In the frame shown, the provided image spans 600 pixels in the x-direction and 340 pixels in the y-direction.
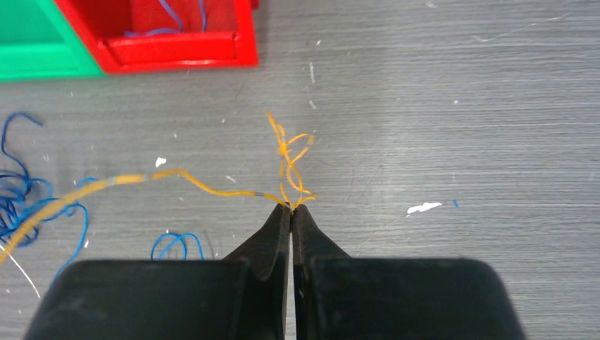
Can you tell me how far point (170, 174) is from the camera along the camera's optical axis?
27.1 centimetres

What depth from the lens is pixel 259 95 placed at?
261 mm

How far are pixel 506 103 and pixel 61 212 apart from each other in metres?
0.404

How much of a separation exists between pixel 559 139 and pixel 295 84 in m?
0.227

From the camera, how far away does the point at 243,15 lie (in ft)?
0.647

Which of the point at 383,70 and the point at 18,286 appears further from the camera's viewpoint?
the point at 18,286

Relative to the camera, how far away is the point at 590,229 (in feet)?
0.856

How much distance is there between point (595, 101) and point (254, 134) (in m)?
0.284

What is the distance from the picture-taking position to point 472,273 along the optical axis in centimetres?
3.3

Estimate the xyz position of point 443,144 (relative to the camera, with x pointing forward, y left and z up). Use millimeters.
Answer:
(259, -125, 25)

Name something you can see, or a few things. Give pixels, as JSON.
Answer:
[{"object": "yellow cable", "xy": [213, 190]}]

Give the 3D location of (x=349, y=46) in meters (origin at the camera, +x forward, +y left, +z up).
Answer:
(0.254, -0.044, 0.106)

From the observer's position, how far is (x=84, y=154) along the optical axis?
273mm

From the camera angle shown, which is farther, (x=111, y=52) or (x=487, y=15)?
(x=487, y=15)

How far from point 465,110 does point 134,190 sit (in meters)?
0.297

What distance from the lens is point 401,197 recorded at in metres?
0.265

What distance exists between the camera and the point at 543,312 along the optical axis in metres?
0.270

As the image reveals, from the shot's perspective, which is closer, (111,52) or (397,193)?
(111,52)
